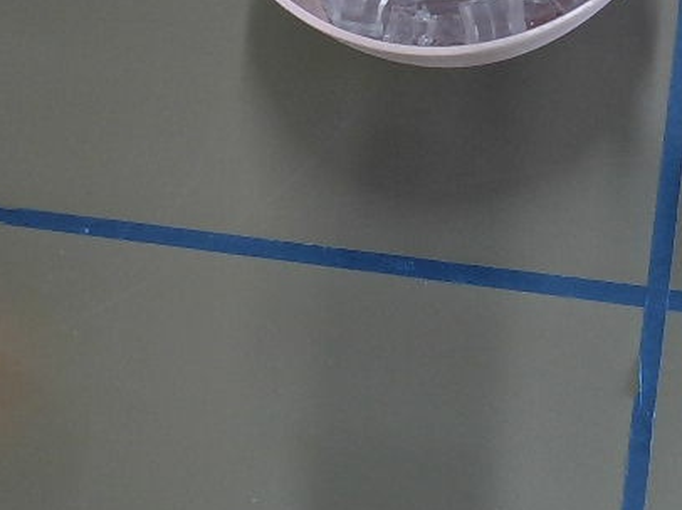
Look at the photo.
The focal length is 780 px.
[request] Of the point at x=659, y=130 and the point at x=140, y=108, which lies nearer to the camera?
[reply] the point at x=659, y=130
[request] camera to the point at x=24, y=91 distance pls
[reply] 43.5 centimeters
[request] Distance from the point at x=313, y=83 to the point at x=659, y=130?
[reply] 17.4 centimeters
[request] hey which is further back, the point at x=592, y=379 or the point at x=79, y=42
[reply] the point at x=79, y=42
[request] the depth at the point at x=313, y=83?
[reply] 40.0 centimeters
